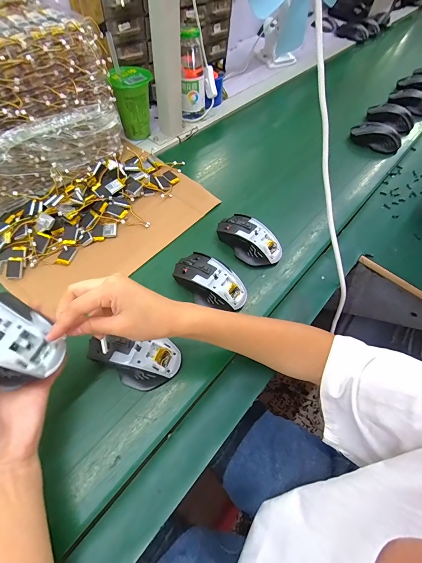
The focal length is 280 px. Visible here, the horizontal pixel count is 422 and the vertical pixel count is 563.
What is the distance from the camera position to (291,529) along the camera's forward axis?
0.327 m

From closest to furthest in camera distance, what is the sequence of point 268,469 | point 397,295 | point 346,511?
point 346,511, point 268,469, point 397,295

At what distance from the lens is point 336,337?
14.19 inches

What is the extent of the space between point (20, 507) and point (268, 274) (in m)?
0.394

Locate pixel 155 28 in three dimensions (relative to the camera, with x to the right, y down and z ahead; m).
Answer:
(-0.097, -0.447, 0.502)

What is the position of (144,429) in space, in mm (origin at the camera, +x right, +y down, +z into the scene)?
(-78, 173, 332)

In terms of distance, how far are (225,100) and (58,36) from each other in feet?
1.593

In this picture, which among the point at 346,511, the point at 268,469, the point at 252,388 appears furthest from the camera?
the point at 268,469

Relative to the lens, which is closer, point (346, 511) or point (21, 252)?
point (346, 511)

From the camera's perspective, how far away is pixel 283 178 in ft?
3.889

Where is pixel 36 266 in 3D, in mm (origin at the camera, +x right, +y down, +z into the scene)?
(-269, -23, 438)

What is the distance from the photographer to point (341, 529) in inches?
10.91

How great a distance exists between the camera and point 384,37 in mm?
1277

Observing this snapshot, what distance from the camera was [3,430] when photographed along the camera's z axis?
10.12 inches

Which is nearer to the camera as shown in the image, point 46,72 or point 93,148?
point 46,72

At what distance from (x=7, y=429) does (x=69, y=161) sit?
0.443m

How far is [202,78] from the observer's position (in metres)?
0.660

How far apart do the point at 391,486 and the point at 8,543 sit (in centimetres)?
31.6

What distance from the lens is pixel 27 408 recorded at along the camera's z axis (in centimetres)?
27.3

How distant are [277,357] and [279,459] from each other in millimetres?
187

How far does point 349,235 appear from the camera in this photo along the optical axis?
515 mm

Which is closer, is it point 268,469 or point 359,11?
point 268,469

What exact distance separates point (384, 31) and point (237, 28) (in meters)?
0.716
